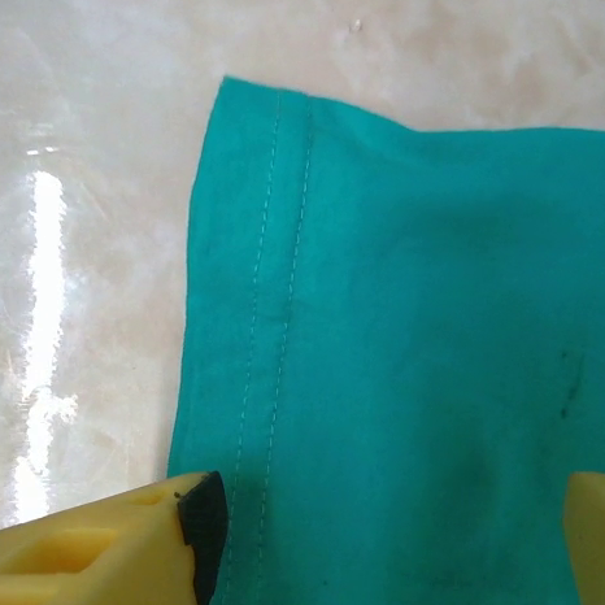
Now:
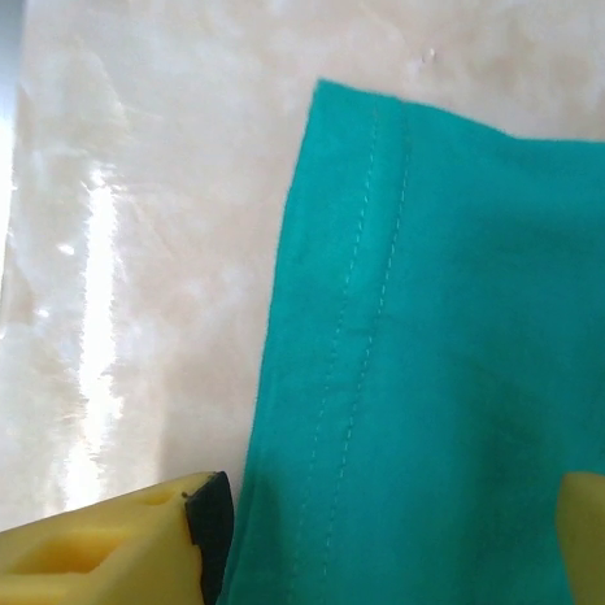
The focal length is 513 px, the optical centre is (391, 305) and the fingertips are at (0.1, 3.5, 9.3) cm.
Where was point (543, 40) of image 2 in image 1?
[464, 13]
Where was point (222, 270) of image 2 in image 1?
[155, 227]
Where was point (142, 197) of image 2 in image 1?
[74, 156]
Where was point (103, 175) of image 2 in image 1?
[33, 135]
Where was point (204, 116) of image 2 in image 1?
[134, 79]
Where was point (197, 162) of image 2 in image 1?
[129, 123]
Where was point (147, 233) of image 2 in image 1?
[80, 191]
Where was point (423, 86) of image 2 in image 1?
[349, 55]
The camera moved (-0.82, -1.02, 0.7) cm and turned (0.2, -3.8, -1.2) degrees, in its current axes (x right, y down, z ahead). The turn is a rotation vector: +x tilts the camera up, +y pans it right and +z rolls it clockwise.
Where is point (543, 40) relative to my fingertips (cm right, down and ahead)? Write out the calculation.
Same point in image 1: (464, 13)
Lens distortion: small
Without the rotation = (464, 13) rotated by (-0.2, 3.8, 1.2) degrees = (505, 14)
Disparity in x = 505 - 543 = -38 px
Pixels from centre = 505 - 391 = 114 px
Depth = (focal length · move right - pixels from centre · move ahead) / disparity = (513 · (-0.82) - 114 · 0.7) / (-38) = (-420.66 - 79.8) / (-38) = -500.46 / (-38) = 13.2 cm
Right of the camera = (x - centre x) · depth / focal length = (543 - 391) · 13.2 / 513 = 3.9 cm
Down from the camera = (y - centre y) · depth / focal length = (40 - 305) · 13.2 / 513 = -6.8 cm
Offset = (right, down, depth) - fingertips = (3.9, -6.8, 13.2) - (0.1, 3.5, 9.3) = (3.8, -10.3, 3.9) cm
Between the fingers? no
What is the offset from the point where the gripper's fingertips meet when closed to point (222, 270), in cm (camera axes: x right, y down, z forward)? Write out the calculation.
Same point in image 1: (155, 227)
Lens distortion: small
Without the rotation = (155, 227) rotated by (-0.2, 3.8, 1.2) degrees = (197, 227)
Disparity in y = 227 - 270 = -43 px
Pixels from centre = 227 - 305 = -78 px
Depth = (focal length · move down - pixels from centre · move ahead) / disparity = (513 · (-1.02) - (-78) · 0.7) / (-43) = (-523.26 - (-54.6)) / (-43) = -468.66 / (-43) = 10.9 cm
Right of the camera = (x - centre x) · depth / focal length = (222 - 391) · 10.9 / 513 = -3.6 cm
Down from the camera = (y - centre y) · depth / focal length = (270 - 305) · 10.9 / 513 = -0.7 cm
Offset = (right, down, depth) - fingertips = (-3.6, -0.7, 10.9) - (0.1, 3.5, 9.3) = (-3.7, -4.2, 1.6) cm
Between the fingers? no
